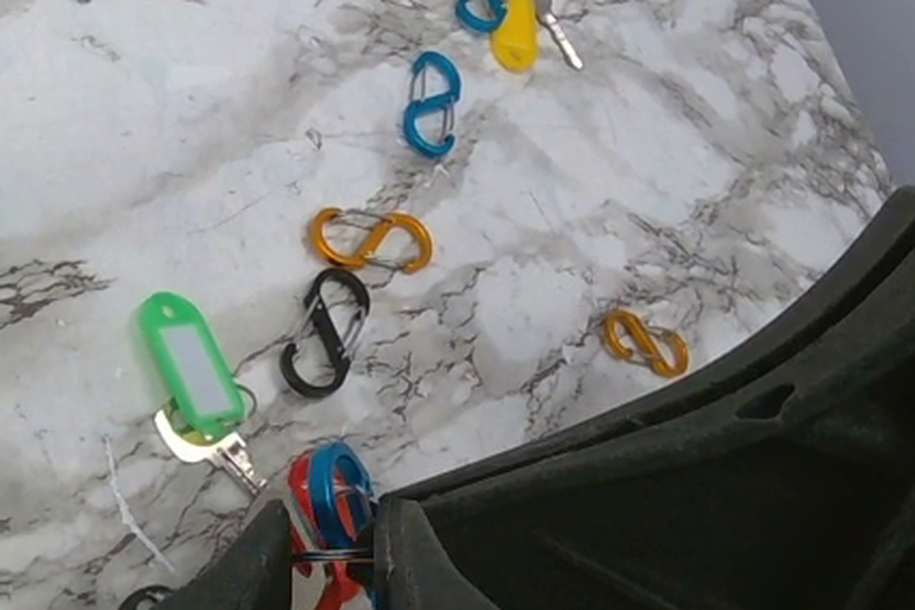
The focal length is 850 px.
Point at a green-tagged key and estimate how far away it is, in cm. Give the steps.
Location: (181, 340)
Edges: (157, 295), (225, 432)
Size in pixels = √((225 - 157)² + (432 - 295)²) = 153 px
Physical size ≈ 4.7 cm
Depth = focal length × physical size / size in pixels = 850 × 4.7 / 153 = 26.1 cm
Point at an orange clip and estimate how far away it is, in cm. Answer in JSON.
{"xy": [385, 222], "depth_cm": 31.1}
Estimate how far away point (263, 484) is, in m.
0.260
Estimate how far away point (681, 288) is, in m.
0.405
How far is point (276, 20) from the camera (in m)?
0.316
